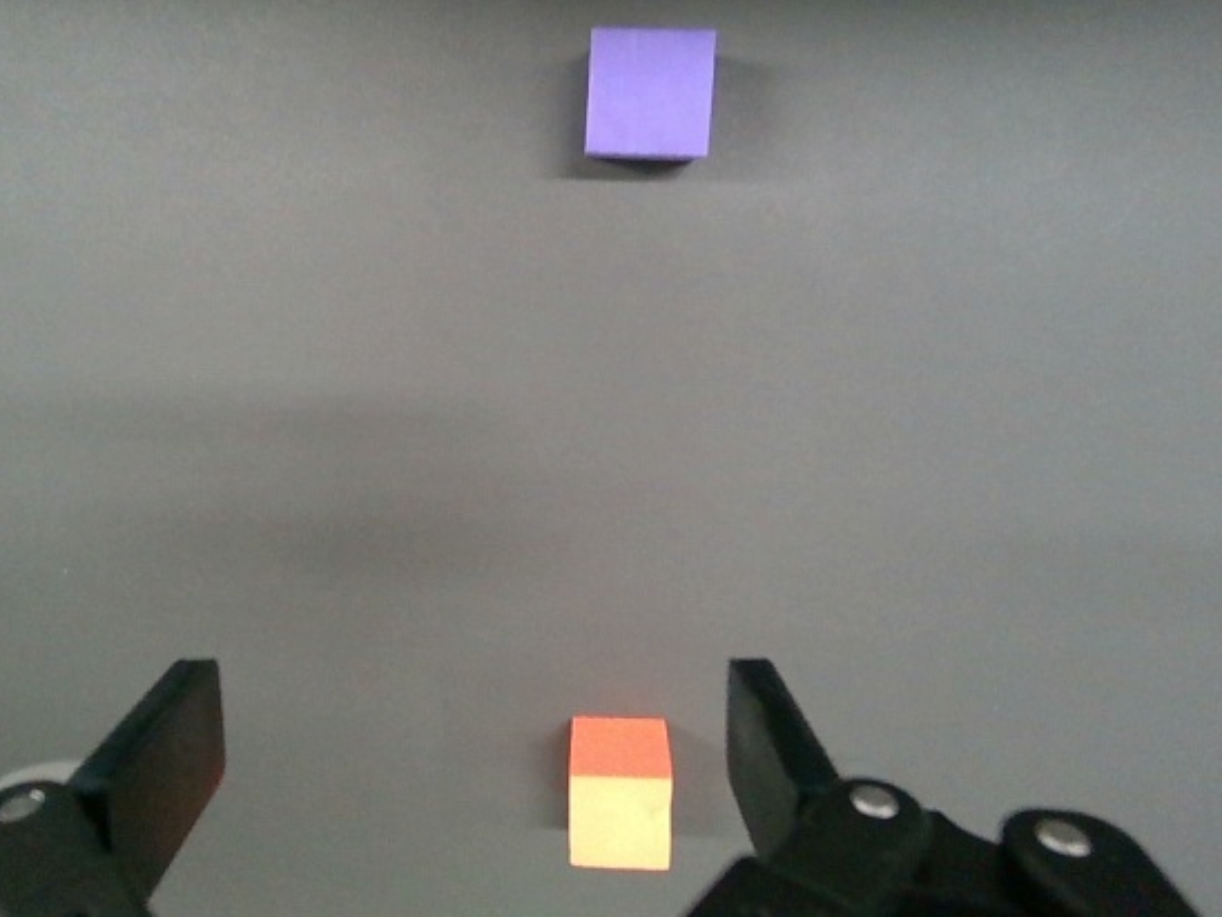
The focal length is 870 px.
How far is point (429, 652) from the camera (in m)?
0.564
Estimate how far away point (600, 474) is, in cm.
52.8
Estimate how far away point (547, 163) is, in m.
0.493
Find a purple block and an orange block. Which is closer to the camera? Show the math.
Purple block: at (654, 94), depth ≈ 42.5 cm
Orange block: at (621, 795), depth ≈ 50.6 cm
Compare the depths: 42.5 < 50.6
Closer: purple block
